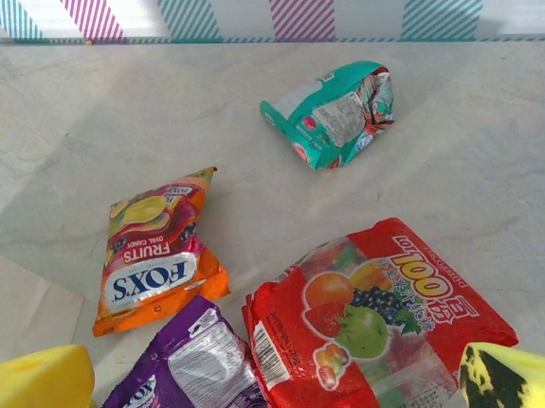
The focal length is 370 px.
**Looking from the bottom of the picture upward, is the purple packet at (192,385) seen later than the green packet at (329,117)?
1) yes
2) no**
2

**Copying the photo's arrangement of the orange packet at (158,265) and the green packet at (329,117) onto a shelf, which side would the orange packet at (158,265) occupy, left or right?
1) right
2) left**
2

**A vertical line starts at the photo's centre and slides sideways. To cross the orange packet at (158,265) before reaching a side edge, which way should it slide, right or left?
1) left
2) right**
1

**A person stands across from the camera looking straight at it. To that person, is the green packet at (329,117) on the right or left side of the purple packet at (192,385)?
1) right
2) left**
2

